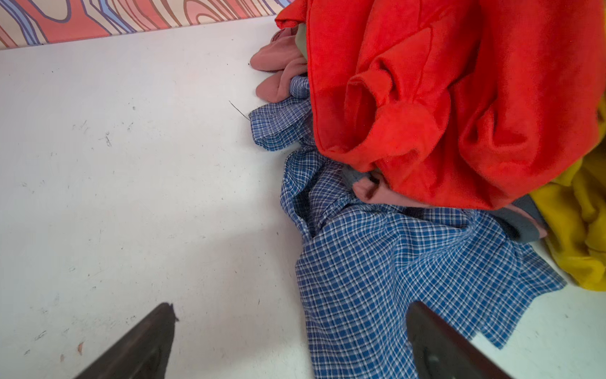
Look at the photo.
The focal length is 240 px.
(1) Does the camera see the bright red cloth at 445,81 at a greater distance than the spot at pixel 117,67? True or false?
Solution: False.
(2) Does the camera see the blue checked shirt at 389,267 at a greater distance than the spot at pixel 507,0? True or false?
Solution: True.
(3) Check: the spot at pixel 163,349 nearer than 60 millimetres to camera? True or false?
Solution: False.
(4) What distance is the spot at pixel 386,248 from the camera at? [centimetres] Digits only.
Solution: 19.2
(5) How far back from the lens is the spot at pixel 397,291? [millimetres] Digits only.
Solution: 197
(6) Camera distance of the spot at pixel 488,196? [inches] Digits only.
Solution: 6.7
